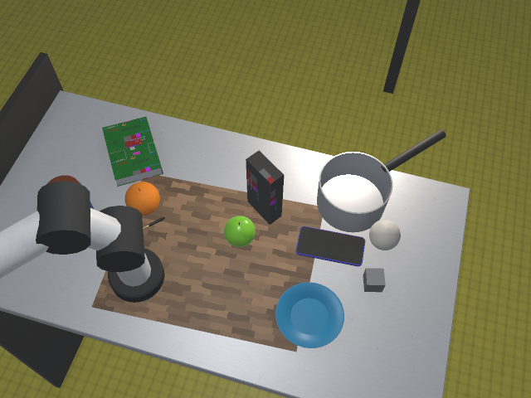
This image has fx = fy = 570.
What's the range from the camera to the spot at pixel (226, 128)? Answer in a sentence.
From the lens, the spot at pixel (226, 128) is about 2.7 m away.
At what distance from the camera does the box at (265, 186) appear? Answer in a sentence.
The camera sees the box at (265, 186) at a depth of 1.3 m.
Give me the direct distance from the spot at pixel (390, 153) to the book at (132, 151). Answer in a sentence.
Measured point to point, the spot at pixel (390, 153) and the book at (132, 151) are 1.5 m apart.
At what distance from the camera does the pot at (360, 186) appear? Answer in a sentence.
The camera sees the pot at (360, 186) at a depth of 1.4 m.
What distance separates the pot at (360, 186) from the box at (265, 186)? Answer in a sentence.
A straight line from the pot at (360, 186) to the box at (265, 186) would be 0.3 m long.
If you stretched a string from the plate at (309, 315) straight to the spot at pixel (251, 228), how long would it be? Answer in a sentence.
Between the plate at (309, 315) and the spot at pixel (251, 228), the distance is 0.2 m.
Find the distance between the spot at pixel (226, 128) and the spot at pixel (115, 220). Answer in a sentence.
In the real scene, the spot at pixel (226, 128) and the spot at pixel (115, 220) are separated by 1.6 m, point to point.
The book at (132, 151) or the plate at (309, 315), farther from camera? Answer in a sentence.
Of the two, the book at (132, 151) and the plate at (309, 315), the farther is the book.
